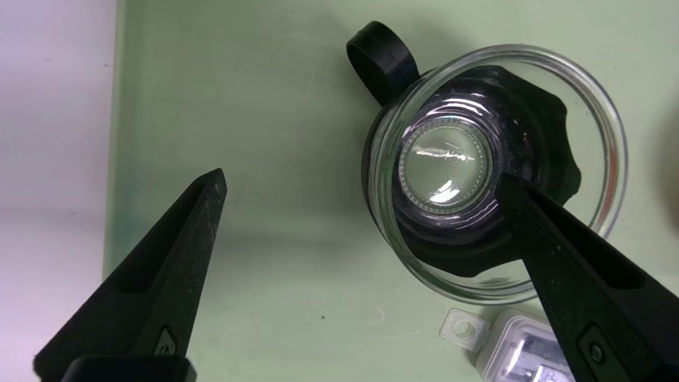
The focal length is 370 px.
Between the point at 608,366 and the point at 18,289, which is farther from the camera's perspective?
the point at 18,289

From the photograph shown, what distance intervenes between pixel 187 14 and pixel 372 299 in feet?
0.461

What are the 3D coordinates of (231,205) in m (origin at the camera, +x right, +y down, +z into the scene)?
(-0.045, 0.006, 0.152)

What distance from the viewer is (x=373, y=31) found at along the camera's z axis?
111 mm

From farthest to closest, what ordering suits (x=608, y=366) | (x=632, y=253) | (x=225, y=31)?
(x=632, y=253), (x=225, y=31), (x=608, y=366)

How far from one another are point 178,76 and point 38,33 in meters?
0.055

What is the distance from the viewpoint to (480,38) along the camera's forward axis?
153 millimetres

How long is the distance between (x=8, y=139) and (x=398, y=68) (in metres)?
0.153

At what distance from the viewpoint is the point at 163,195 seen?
0.148 meters

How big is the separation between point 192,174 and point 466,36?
0.127 meters

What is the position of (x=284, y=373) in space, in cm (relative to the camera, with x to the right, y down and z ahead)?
(-2.5, 8.3, 16.5)

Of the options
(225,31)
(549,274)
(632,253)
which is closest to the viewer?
(549,274)

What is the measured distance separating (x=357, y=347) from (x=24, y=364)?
147 mm

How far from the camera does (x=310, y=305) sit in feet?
0.530

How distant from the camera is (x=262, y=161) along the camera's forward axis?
0.494 feet

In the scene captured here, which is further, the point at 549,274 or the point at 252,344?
the point at 252,344

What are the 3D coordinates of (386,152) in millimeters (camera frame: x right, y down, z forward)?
(15, -12, 114)

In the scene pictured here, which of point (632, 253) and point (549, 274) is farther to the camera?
point (632, 253)

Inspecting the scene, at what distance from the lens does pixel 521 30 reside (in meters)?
0.154

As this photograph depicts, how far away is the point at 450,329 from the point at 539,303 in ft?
0.143

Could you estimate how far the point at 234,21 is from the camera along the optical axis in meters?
0.141

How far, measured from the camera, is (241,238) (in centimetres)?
15.4

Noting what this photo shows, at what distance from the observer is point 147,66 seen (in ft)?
0.460
